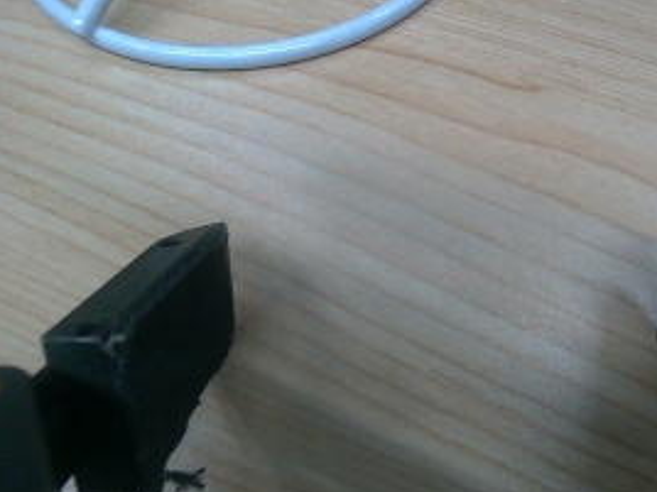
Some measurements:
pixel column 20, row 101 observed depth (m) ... 0.17
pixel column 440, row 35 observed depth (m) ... 0.15
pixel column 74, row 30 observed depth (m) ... 0.16
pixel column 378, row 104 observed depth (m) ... 0.15
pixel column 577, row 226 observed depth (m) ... 0.13
